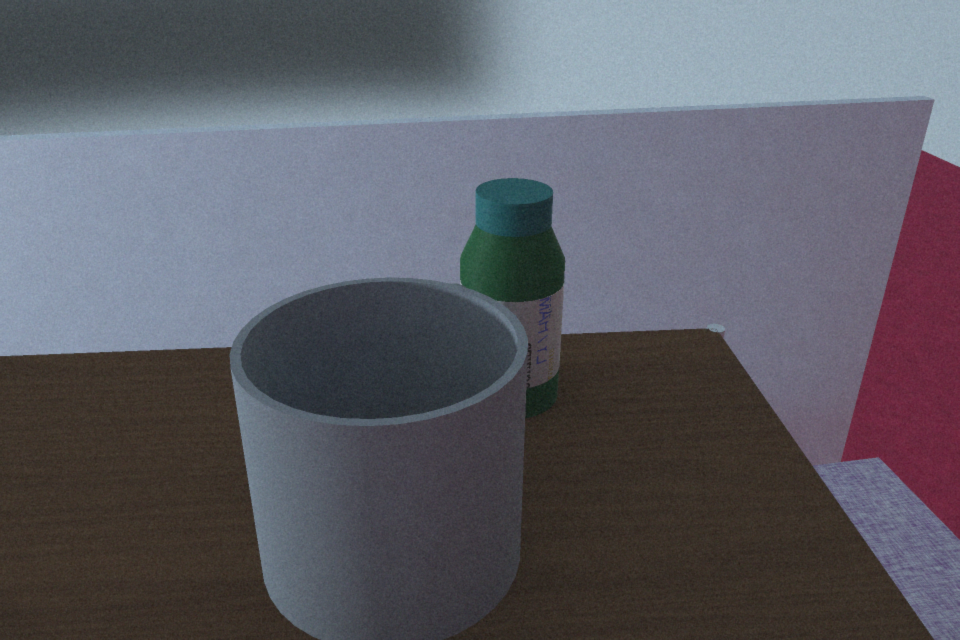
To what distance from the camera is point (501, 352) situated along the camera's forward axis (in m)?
0.27

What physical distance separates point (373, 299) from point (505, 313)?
0.162 feet

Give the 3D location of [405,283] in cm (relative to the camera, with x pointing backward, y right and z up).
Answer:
(-28.2, -2.5, 1.2)

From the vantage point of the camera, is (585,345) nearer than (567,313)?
Yes

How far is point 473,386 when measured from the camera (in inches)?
11.37

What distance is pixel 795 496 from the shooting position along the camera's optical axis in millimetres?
308

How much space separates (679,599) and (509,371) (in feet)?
0.32

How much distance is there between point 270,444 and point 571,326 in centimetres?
93.9

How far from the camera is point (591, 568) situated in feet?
0.91

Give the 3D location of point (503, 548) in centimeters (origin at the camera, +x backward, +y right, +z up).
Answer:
(-25.4, 0.7, -6.9)

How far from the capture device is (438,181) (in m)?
1.01

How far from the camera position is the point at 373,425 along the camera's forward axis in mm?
209

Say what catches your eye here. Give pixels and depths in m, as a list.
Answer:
- mug (384, 486): 0.218 m

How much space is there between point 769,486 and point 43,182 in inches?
34.52

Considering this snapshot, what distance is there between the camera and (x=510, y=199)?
31.7cm

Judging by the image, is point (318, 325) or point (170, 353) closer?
point (318, 325)

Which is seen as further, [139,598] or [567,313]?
[567,313]

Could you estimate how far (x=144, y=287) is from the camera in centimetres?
100.5
